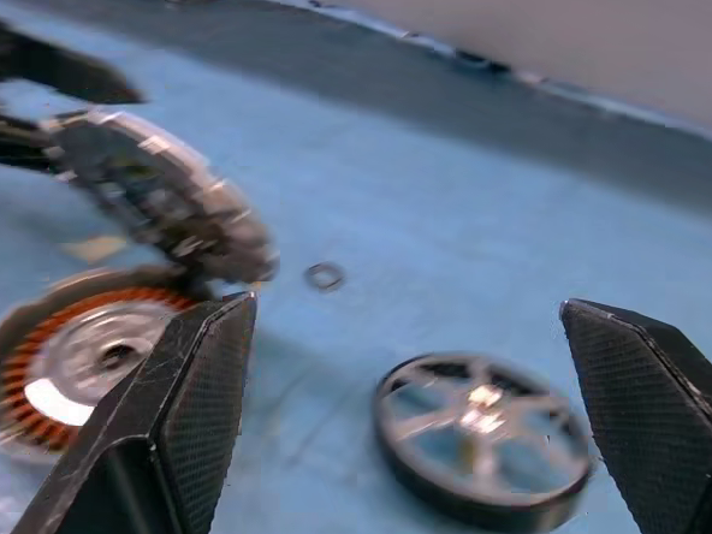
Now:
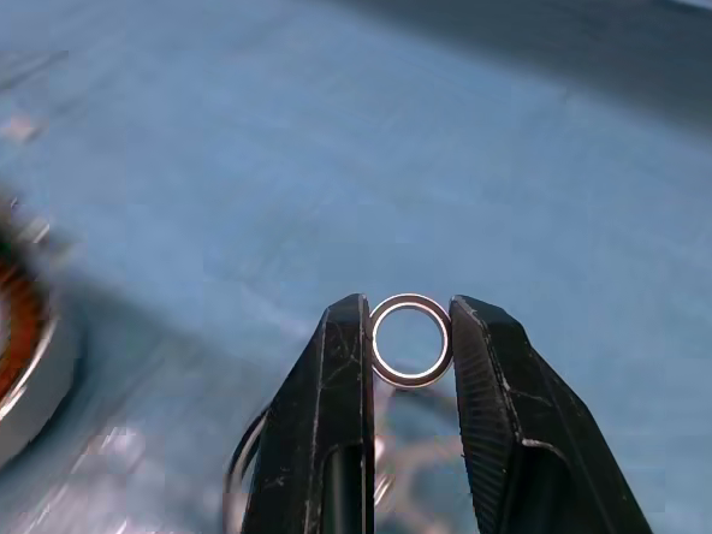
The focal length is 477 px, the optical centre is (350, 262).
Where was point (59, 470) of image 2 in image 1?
[234, 454]
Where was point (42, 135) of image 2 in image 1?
hidden
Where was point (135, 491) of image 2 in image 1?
[301, 469]
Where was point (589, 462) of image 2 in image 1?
on the gripper
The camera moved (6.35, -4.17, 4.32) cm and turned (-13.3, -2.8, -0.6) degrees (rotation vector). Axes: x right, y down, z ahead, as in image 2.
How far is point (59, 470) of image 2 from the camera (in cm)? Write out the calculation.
Match in image 1: (234, 454)
Lens distortion: small
Corrected for the turn = (234, 454) rotated by (13.3, 2.8, 0.6) degrees = (263, 332)
Parallax in x = 263 - 59 = 204 px
Pixels from centre = 263 - 350 = -87 px
Depth = (focal length × move right - pixels from centre × move ahead) / parallax = (477 × 6.35 - (-87) × 4.32) / 204 = (3028.95 - (-375.84)) / 204 = 3404.79 / 204 = 16.7 cm
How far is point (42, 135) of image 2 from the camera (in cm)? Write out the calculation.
Match in image 1: hidden, so can't triangulate
Depth ≈ 26.7 cm
